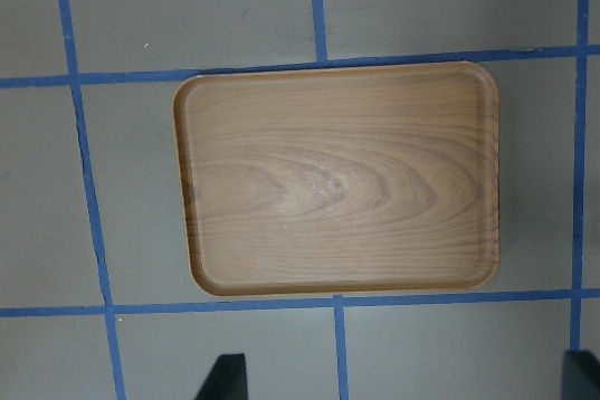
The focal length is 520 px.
Q: Camera view: the tray at [331, 180] left or right of the gripper? Tell me briefly.
A: Left for the tray at [331, 180].
Q: What advance is still needed to bring the fingertips level with the tray at [331, 180]? [cm] Tell me briefly.
A: 35.7cm ahead.
Q: What vertical offset, in the gripper frame, lies between the tray at [331, 180] and the gripper's approach axis? [cm] Tell me briefly.
A: 1.6cm up relative to the gripper axis.
